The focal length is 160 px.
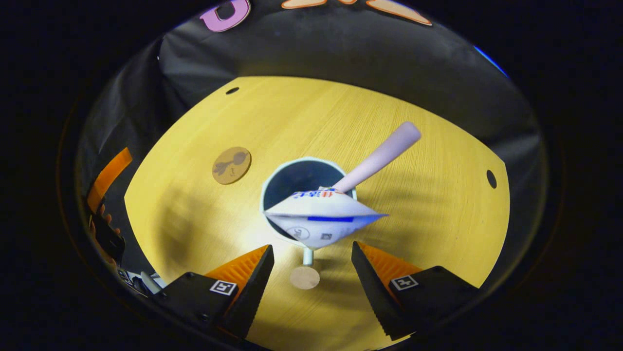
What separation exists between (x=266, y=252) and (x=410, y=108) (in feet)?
1.428

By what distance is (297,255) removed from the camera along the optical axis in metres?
0.182

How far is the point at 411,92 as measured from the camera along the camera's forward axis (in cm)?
28.6

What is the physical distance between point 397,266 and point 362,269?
3.0 cm

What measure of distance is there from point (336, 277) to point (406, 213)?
13.9 centimetres

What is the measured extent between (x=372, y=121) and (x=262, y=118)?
23.6cm

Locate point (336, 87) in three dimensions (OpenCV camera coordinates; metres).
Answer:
(0.067, -0.282, 0.353)

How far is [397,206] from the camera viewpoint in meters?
0.196

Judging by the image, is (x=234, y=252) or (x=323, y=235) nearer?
(x=323, y=235)

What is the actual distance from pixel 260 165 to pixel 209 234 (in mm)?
164

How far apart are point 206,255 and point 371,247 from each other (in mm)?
248

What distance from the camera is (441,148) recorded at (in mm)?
232

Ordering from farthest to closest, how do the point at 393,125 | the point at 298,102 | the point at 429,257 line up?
1. the point at 298,102
2. the point at 393,125
3. the point at 429,257

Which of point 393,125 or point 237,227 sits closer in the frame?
point 237,227

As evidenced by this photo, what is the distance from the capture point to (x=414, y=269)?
0.243 feet

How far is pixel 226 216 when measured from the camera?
217mm

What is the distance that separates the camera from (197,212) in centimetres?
22.3

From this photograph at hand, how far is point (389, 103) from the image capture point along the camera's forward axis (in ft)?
1.010

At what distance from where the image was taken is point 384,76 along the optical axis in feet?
0.945

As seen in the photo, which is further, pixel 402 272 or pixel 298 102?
pixel 298 102

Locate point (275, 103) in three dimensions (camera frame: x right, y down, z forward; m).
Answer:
(-0.092, -0.217, 0.341)

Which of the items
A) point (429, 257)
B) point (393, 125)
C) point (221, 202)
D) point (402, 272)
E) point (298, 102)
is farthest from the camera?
point (298, 102)

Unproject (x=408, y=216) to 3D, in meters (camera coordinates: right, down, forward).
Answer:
(0.138, 0.060, 0.187)
